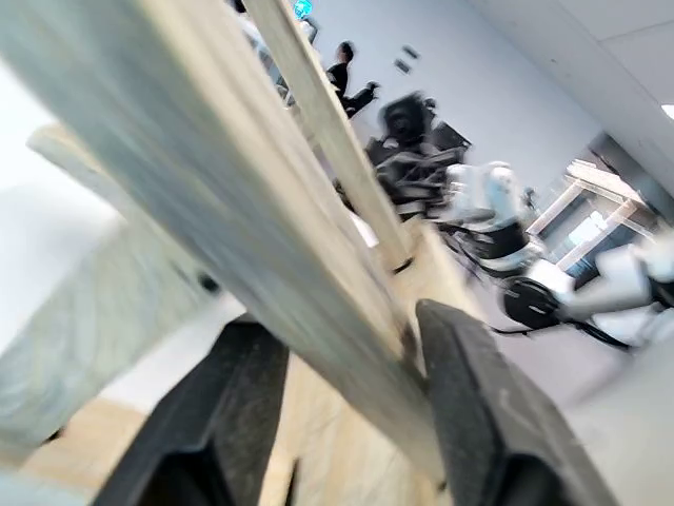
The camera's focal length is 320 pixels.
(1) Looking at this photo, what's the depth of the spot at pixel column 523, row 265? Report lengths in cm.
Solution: Roughly 39.4 cm
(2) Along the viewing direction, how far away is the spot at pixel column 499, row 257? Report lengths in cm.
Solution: Roughly 39.2 cm
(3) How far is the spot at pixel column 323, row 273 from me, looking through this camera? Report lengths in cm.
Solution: Roughly 6.4 cm
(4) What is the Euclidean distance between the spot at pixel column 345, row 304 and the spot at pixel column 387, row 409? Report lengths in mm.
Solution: Roughly 33 mm
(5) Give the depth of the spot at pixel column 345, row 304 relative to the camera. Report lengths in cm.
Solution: Roughly 6.8 cm
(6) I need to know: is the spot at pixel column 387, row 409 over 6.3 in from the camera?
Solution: No
